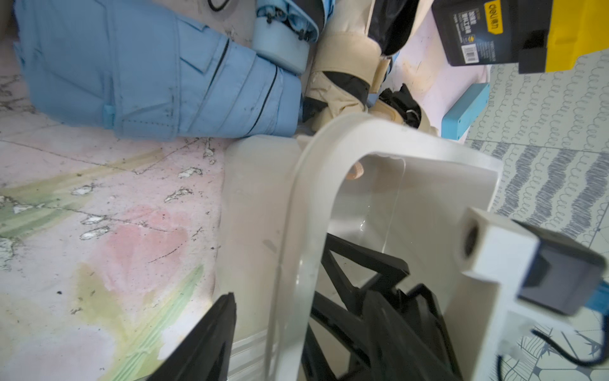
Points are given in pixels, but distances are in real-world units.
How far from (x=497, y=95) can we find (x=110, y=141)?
33.39 inches

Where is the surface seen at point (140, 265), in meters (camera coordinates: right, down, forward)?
(-0.131, 0.062, 0.175)

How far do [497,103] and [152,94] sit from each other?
814 millimetres

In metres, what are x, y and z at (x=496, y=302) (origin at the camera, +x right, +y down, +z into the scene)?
(0.101, 0.056, 0.109)

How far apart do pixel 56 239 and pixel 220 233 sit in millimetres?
105

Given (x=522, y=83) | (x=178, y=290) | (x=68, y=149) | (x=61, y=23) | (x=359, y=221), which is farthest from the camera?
(x=522, y=83)

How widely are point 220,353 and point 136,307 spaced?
0.496ft

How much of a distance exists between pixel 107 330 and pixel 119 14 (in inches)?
8.31

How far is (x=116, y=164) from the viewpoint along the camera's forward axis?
0.150 metres

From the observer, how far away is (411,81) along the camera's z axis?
34.4 cm

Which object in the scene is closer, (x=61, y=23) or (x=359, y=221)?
(x=61, y=23)

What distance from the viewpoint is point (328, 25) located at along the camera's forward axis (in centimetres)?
18.7

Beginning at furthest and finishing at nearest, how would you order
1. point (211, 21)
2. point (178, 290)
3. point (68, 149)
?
point (178, 290) > point (211, 21) > point (68, 149)

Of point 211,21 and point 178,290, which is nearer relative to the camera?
point 211,21

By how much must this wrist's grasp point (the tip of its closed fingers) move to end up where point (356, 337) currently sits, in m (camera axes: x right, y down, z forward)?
(0.028, 0.021, 0.012)

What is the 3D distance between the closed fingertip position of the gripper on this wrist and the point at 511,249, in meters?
0.106

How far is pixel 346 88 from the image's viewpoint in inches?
7.30

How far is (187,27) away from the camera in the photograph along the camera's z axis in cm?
12.4

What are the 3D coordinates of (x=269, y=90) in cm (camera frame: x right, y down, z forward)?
(-2.4, -7.0, 16.8)

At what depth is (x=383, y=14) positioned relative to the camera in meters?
0.162

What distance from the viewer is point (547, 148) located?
1.692 ft

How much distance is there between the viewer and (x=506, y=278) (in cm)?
10.6

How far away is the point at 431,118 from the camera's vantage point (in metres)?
0.425

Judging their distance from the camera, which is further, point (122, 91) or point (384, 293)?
point (384, 293)

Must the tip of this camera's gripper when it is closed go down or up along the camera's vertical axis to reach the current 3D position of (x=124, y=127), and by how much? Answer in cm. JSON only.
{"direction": "up", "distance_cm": 8.1}

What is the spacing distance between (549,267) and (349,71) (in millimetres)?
169

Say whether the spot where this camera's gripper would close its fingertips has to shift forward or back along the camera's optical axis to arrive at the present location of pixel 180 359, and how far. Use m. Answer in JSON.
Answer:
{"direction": "back", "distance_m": 0.034}
